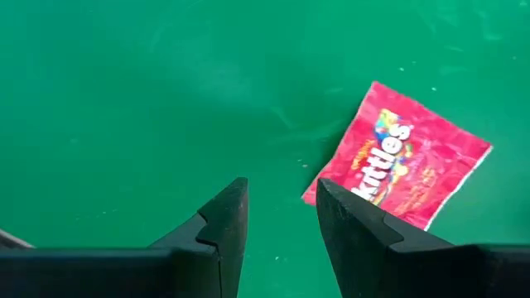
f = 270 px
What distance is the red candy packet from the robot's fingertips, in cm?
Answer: approximately 8.9 centimetres
